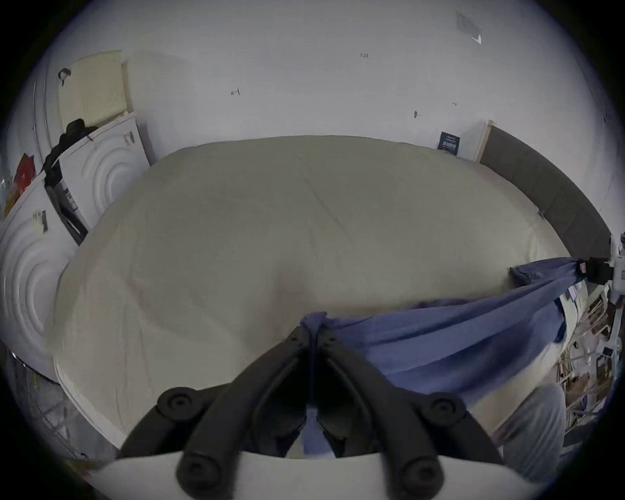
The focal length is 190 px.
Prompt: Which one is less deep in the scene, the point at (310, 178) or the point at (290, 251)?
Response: the point at (290, 251)

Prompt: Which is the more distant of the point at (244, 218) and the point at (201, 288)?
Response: the point at (244, 218)

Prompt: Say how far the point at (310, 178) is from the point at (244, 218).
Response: 20.9 cm

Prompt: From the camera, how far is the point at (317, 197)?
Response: 39.3 cm

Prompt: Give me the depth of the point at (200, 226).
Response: 33.0 cm

